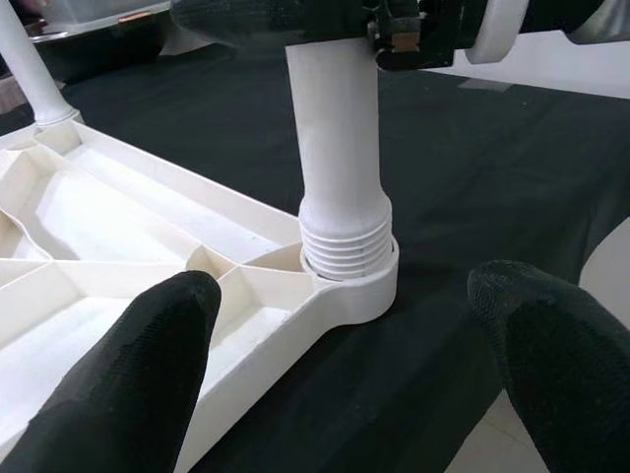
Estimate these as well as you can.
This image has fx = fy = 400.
### Camera-wise, the surface at (532,117) or the surface at (528,199), which is closer?
The surface at (528,199)

### The surface at (59,162) — depth?
Roughly 42.3 centimetres

### Which one is closer to the lens, the surface at (493,220) or the surface at (524,305), in this image?
The surface at (524,305)

### Give me the depth of the surface at (171,407).
Roughly 7.0 centimetres

### Need depth of the surface at (548,201) from the camera.
Roughly 33.2 centimetres

### In the actual world, the surface at (528,199) is how far from the surface at (59,162)?
Roughly 46.2 centimetres

### what's the real distance the surface at (532,117) to the surface at (524,305)
Roughly 44.7 centimetres

